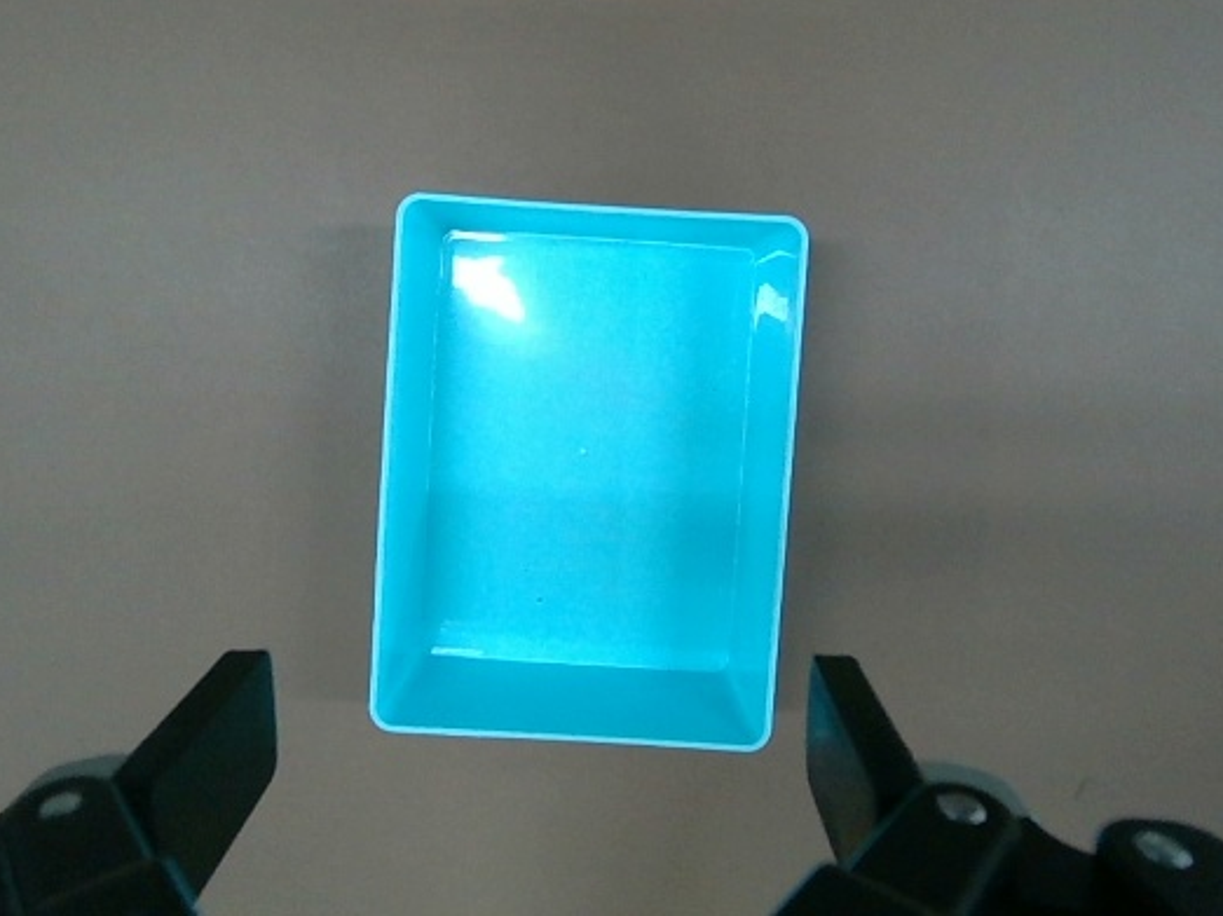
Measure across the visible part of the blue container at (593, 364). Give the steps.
True span: about 25.0 cm
Opposite edges: (382, 460), (789, 486)
Span in the image = sqrt((789 - 382)^2 + (486 - 460)^2) = 408 px
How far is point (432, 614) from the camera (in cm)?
64.2
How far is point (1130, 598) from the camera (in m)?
0.652
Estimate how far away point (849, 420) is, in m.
0.643
